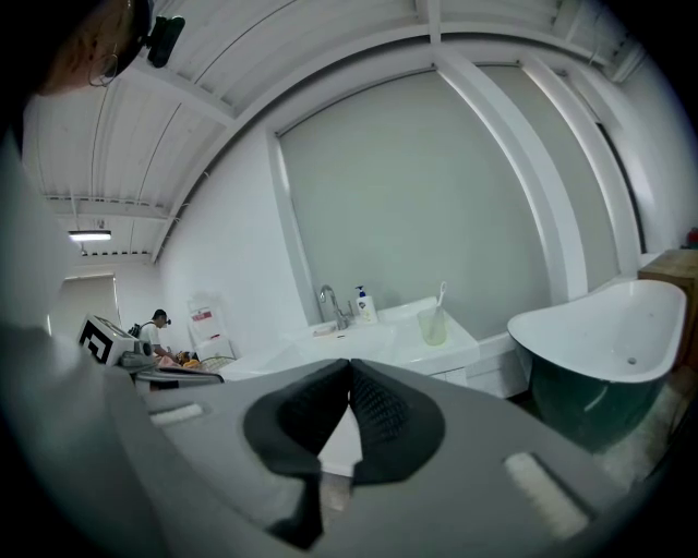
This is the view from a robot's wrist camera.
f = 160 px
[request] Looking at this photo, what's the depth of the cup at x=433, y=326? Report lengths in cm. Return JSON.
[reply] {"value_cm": 44.1}
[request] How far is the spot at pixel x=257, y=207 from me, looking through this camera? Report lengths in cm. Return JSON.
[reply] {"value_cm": 109.3}
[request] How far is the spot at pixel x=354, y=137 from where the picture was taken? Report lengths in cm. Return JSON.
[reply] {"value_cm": 99.2}
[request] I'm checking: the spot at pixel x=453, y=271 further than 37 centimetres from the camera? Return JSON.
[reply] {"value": true}
